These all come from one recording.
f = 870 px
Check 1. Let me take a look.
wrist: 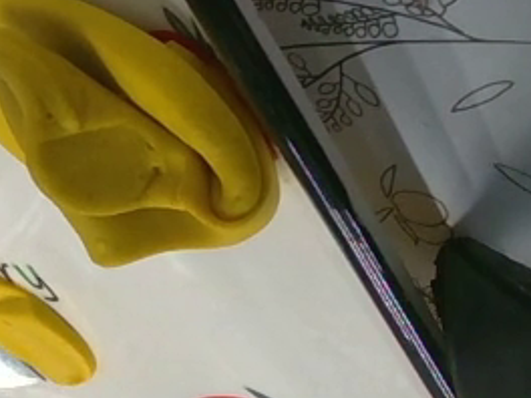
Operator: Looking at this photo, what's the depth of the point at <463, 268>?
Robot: 138 millimetres.
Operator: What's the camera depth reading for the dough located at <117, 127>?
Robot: 133 millimetres.
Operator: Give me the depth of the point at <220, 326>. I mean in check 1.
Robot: 208 millimetres.
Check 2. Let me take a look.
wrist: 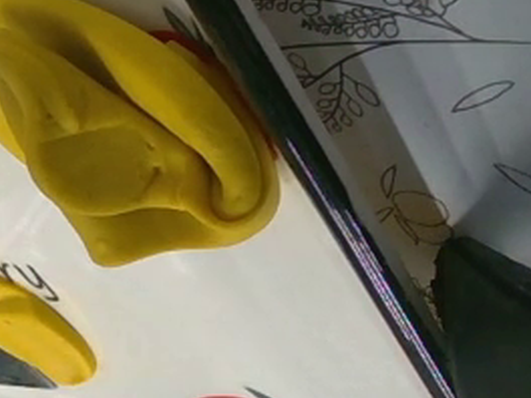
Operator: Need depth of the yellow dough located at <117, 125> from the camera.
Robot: 133 millimetres.
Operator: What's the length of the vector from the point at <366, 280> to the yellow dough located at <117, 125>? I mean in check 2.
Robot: 50 millimetres.
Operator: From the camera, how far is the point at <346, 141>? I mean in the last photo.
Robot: 142 millimetres.
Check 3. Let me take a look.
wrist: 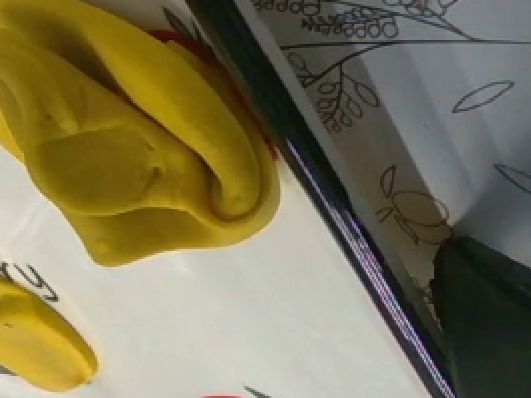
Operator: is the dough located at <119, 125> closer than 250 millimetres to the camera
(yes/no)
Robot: Yes.
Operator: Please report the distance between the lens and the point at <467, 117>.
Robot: 127 millimetres.
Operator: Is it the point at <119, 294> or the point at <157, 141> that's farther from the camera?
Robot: The point at <119, 294>.
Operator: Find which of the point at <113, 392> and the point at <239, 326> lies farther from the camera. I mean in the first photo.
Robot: The point at <113, 392>.
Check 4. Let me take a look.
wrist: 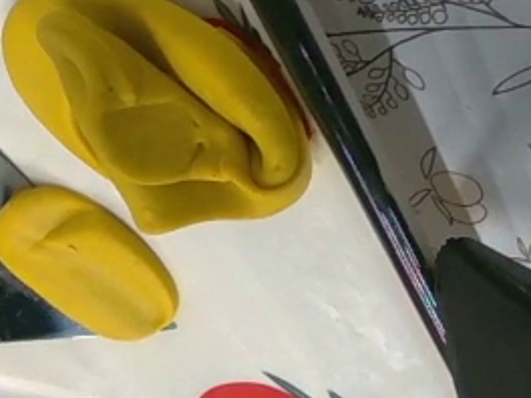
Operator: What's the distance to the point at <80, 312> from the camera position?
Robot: 233 millimetres.
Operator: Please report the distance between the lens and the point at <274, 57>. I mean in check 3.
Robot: 129 millimetres.
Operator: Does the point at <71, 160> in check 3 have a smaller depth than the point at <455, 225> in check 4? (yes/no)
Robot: Yes.
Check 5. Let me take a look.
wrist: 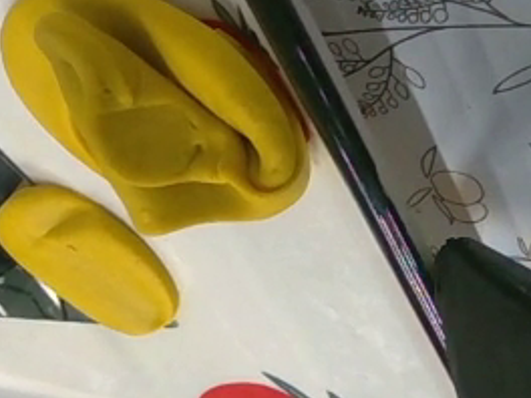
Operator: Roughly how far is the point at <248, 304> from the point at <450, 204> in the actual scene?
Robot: 71 millimetres.
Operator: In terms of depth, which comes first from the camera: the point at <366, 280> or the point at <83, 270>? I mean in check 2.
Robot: The point at <366, 280>.
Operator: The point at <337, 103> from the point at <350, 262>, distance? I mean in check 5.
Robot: 50 millimetres.
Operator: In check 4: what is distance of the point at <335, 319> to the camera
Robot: 205 millimetres.
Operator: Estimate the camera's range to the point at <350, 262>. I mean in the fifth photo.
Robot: 186 millimetres.
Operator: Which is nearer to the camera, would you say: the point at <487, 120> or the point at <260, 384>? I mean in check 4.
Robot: The point at <487, 120>.
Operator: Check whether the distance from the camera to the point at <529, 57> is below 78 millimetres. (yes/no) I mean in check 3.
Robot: No.
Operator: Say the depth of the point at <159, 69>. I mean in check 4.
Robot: 145 millimetres.
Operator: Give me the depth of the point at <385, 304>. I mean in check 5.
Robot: 192 millimetres.
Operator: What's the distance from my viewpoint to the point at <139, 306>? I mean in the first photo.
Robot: 221 millimetres.
